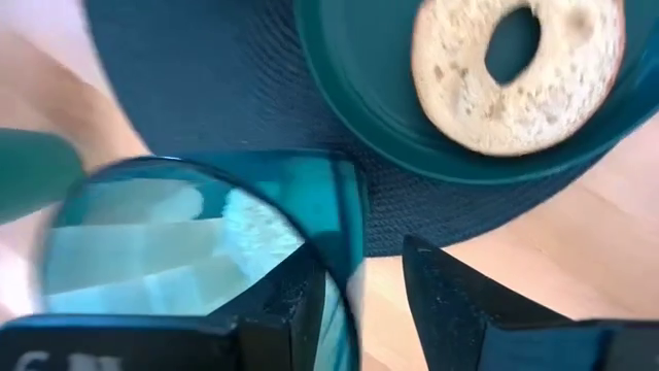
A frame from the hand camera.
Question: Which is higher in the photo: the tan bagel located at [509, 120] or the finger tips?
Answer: The tan bagel located at [509, 120]

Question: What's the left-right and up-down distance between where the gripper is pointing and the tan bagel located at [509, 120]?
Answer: Right by 84 mm, up by 30 mm

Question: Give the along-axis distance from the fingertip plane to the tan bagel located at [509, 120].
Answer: 82 mm

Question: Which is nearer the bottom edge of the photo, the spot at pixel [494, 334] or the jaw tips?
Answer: The spot at pixel [494, 334]

